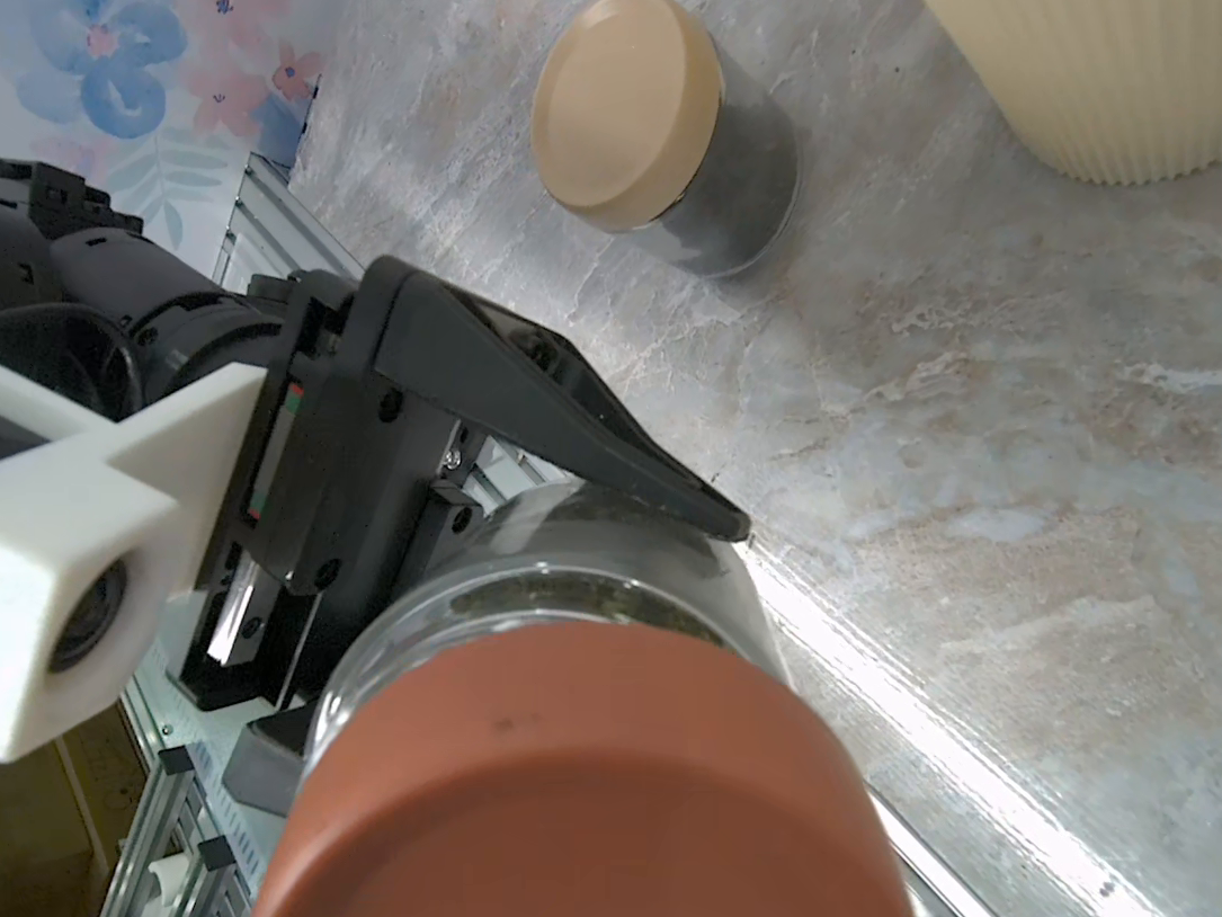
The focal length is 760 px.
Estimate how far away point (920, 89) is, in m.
0.34
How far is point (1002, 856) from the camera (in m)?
0.32
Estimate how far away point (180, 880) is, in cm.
77.8
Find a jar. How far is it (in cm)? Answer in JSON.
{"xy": [665, 144], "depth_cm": 29.0}
